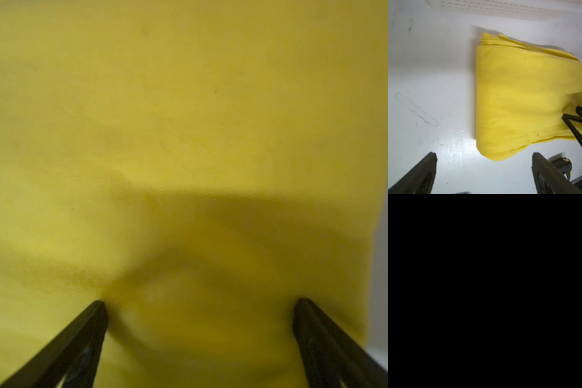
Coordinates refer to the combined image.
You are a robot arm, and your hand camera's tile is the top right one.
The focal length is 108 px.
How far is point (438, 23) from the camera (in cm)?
20.8
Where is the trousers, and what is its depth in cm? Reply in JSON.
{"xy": [523, 100], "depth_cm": 24.8}
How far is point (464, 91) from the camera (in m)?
0.231
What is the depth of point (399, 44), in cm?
18.9
